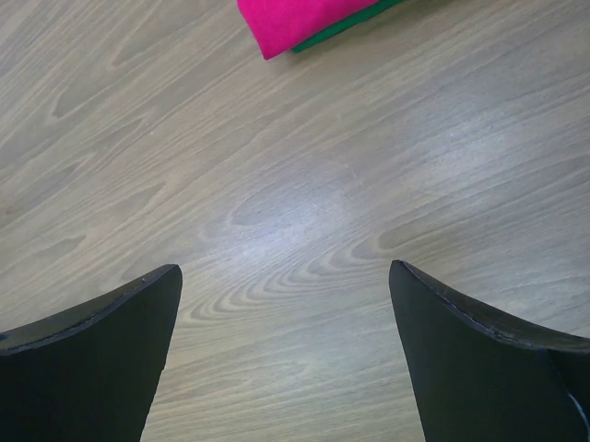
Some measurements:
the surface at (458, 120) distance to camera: 25.6 cm.
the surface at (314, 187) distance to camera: 30.2 cm.
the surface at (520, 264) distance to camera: 24.6 cm.
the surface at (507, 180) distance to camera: 24.7 cm.
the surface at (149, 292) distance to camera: 11.7 cm.
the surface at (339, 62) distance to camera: 28.8 cm.
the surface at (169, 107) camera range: 35.7 cm.
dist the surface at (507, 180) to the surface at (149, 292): 23.7 cm.
